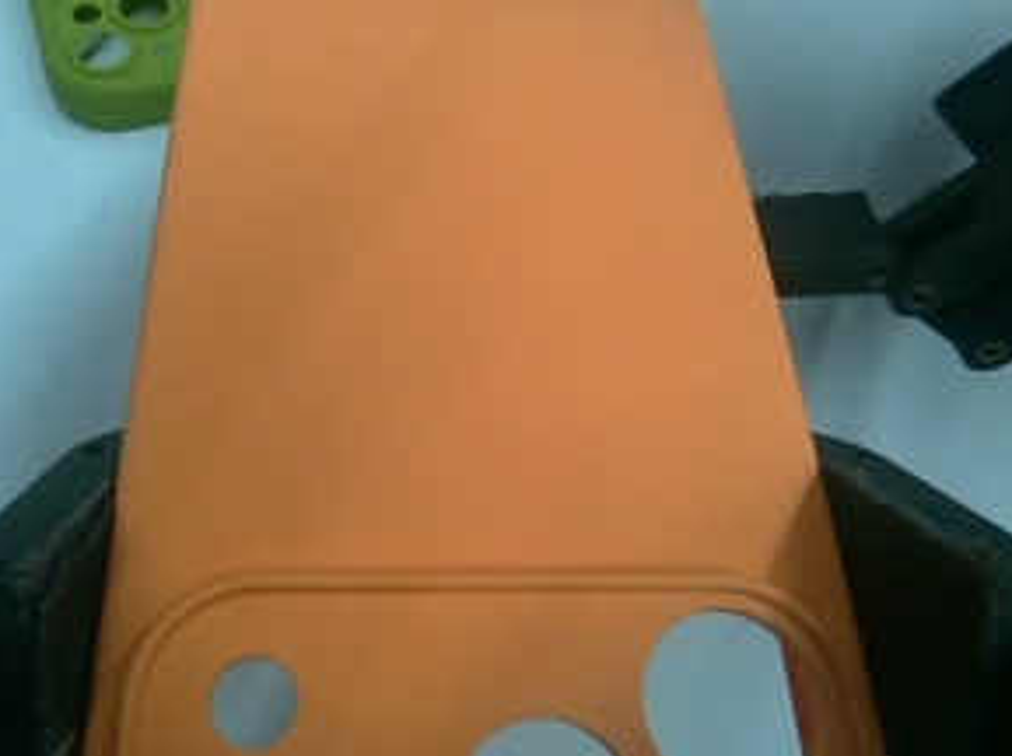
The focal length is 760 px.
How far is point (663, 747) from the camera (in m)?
0.158
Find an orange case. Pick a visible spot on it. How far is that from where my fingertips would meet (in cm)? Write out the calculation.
Where the fingertips would meet: at (460, 470), depth ≈ 11.4 cm
Orange case: at (470, 467), depth ≈ 7.6 cm
Forward = object depth - fingertip depth = 7.6 - 11.4 = -3.8 cm
Right of the fingertips ≈ -0.2 cm
Down from the fingertips ≈ -0.3 cm
Total distance = √(forward² + right² + down²) = √((-3.8)² + (-0.2)² + (-0.3)²) = 3.8 cm
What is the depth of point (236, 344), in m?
0.081
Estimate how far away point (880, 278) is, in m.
0.147
